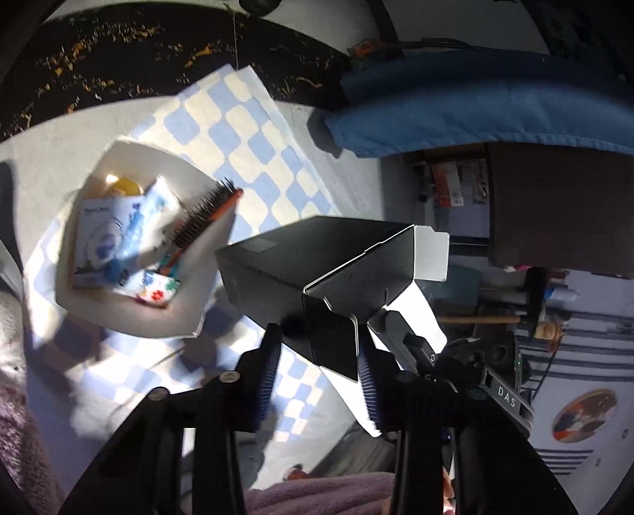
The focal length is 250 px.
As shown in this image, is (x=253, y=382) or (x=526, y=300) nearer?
(x=253, y=382)

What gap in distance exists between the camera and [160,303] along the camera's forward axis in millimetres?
288

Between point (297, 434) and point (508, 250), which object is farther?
point (297, 434)

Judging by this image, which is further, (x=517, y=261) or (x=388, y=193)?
(x=388, y=193)

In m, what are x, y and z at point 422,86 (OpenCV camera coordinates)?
(0.197, -0.325, 0.353)

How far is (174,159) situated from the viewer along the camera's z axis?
0.653 feet

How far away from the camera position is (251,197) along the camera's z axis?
1.436 feet

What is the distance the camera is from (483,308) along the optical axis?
4.166ft

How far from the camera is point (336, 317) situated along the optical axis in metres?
0.107

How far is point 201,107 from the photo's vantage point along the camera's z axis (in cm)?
33.4

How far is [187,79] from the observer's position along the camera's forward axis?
0.301 metres

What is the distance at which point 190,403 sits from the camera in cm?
6.8

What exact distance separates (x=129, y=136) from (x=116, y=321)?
0.267m

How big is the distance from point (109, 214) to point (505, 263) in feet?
2.622

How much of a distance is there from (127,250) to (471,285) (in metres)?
1.681

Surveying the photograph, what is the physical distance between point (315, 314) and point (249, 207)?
367 millimetres

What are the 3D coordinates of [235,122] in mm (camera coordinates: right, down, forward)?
(-150, -251, 392)

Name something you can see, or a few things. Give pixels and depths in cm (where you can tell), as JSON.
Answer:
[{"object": "black-bristled hairbrush", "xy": [202, 219], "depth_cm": 24.3}, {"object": "blue-and-cream checked cloth", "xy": [254, 129], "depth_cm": 42.4}, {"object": "black box", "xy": [301, 257]}, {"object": "container", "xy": [130, 313], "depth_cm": 22.0}]
